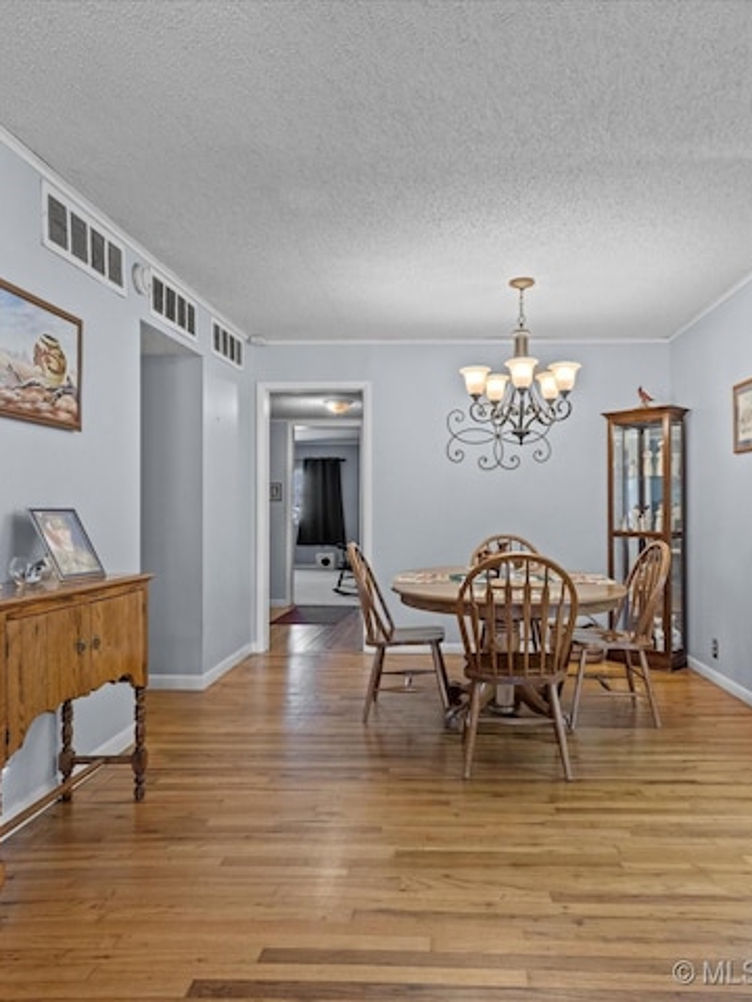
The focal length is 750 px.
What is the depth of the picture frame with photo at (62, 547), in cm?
273.4
